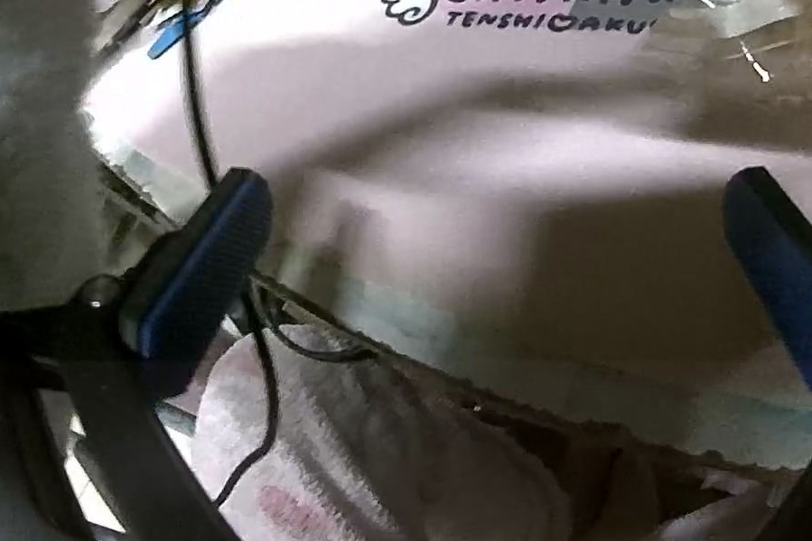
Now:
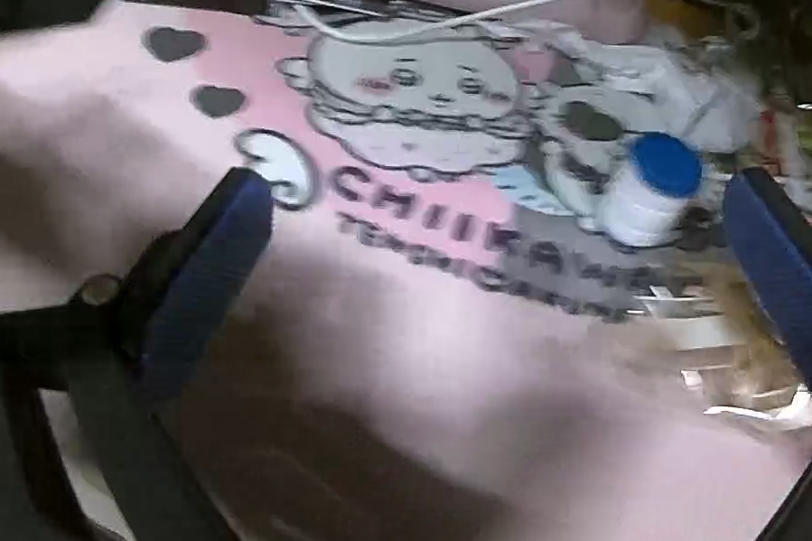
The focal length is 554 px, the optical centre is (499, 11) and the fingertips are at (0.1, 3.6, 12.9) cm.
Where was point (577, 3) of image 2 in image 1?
out of view
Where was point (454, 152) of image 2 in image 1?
out of view
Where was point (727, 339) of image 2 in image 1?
[777, 14]
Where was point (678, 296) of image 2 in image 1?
out of view
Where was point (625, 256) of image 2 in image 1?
out of view
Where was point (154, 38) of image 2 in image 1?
out of view
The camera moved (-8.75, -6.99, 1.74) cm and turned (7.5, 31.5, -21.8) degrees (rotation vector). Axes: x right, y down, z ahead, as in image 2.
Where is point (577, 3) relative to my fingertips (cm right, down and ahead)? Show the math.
Same point in image 1: out of view, so can't triangulate
Estimated depth ≈ 29.7 cm
Right of the camera = (x − centre x) × depth / focal length = (577 − 499) × 29.7 / 554 = 4.2 cm
Down from the camera = (y − centre y) × depth / focal length = (3 − 11) × 29.7 / 554 = -0.4 cm
From the fingertips = (right, down, depth) − fingertips = (4.2, -0.4, 29.7) − (0.1, 3.6, 12.9) = (4.1, -4.0, 16.8) cm
Would the fingertips close on that exact spot? no
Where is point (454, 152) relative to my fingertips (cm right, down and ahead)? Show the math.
Same point in image 1: out of view, so can't triangulate
Estimated depth ≈ 21.2 cm
Right of the camera = (x − centre x) × depth / focal length = (454 − 499) × 21.2 / 554 = -1.7 cm
Down from the camera = (y − centre y) × depth / focal length = (152 − 11) × 21.2 / 554 = 5.4 cm
From the fingertips = (right, down, depth) − fingertips = (-1.7, 5.4, 21.2) − (0.1, 3.6, 12.9) = (-1.8, 1.8, 8.3) cm
Would the fingertips close on that exact spot? no
